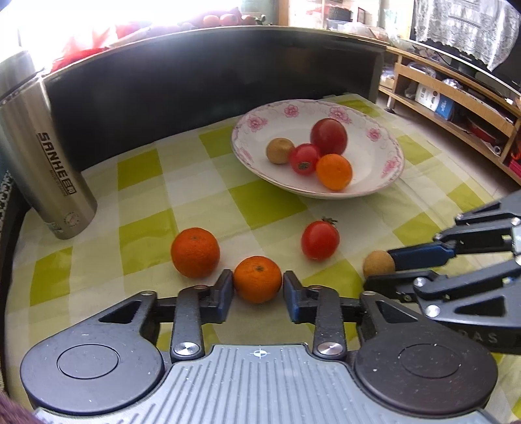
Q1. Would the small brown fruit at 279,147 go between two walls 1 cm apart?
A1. nope

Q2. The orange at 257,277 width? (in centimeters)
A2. 2.9 cm

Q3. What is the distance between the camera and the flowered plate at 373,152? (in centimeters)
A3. Looks like 24.7 cm.

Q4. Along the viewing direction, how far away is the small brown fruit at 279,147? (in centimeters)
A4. Roughly 22.6 cm from the viewpoint.

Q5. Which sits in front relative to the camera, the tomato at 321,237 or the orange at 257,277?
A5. Closer: the orange

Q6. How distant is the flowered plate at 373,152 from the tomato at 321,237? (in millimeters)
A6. About 148 mm, straight-line.

